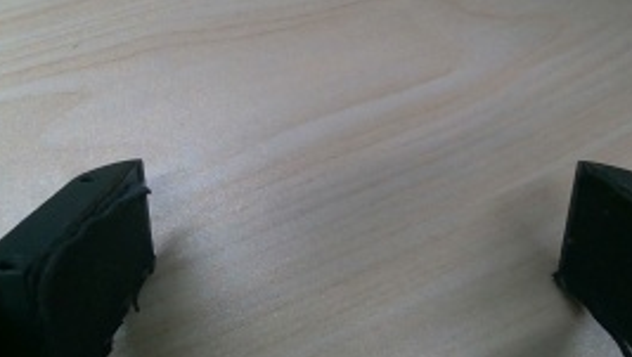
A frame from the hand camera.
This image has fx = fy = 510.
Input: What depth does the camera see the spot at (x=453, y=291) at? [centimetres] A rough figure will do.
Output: approximately 10 cm
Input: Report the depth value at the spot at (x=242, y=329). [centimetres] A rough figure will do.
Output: approximately 10 cm
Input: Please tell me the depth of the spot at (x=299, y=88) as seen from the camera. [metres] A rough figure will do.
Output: approximately 0.12 m
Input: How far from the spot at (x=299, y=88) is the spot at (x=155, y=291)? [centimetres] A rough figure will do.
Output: approximately 6 cm
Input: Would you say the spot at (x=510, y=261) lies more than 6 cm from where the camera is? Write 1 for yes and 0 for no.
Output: 1
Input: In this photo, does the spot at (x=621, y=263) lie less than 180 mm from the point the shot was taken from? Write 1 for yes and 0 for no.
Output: 1
